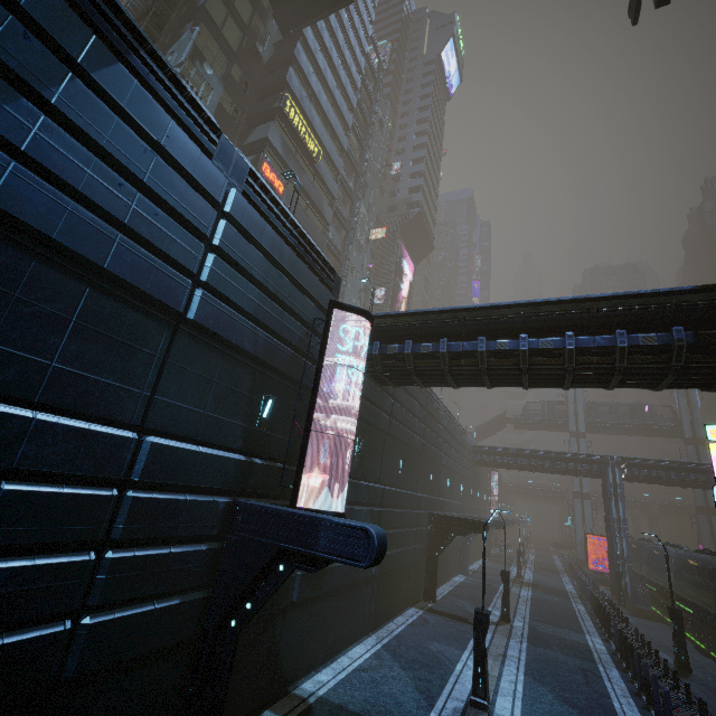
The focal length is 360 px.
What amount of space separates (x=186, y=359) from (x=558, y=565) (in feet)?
195

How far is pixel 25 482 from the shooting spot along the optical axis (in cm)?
498

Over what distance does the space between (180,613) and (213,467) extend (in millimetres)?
2759

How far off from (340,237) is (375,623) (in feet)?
114

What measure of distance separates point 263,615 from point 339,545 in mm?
4540

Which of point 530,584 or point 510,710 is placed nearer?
point 510,710

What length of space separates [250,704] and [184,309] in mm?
9752

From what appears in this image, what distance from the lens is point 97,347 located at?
598cm

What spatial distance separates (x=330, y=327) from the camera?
12477mm

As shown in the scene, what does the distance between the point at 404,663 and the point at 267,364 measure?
12087 mm

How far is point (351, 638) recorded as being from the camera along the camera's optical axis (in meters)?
13.8

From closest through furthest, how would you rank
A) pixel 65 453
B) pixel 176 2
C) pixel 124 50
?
1. pixel 65 453
2. pixel 124 50
3. pixel 176 2

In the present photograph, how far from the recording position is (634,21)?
16.0m

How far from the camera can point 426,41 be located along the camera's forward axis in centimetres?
6794

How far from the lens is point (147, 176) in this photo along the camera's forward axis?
21.7 feet

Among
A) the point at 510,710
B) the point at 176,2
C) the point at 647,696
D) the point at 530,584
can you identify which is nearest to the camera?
the point at 510,710

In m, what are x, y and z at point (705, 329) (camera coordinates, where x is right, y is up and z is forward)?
(9.97, 0.82, 10.27)

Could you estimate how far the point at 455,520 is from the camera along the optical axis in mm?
22328

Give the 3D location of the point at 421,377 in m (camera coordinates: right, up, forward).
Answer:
(2.54, -0.79, 14.36)

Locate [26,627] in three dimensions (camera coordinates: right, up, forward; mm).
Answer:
(-4629, -3755, 4996)

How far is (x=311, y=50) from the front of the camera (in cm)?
2998

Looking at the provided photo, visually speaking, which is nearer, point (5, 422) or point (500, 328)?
point (5, 422)

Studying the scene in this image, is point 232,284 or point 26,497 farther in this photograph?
point 232,284
